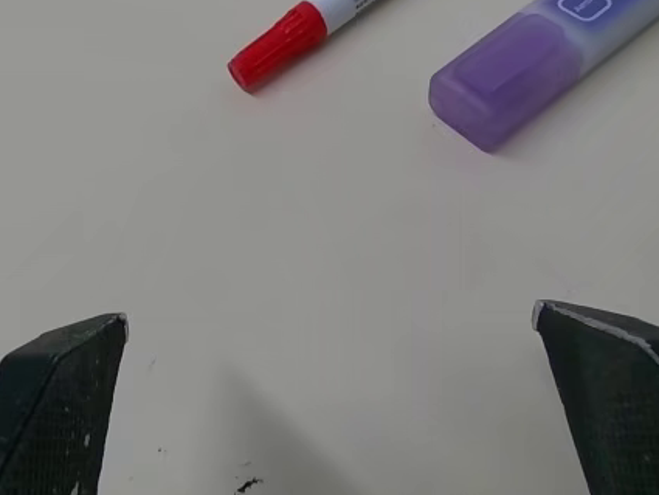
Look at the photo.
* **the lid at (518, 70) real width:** 2.4 cm
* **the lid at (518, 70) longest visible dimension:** 3.7 cm
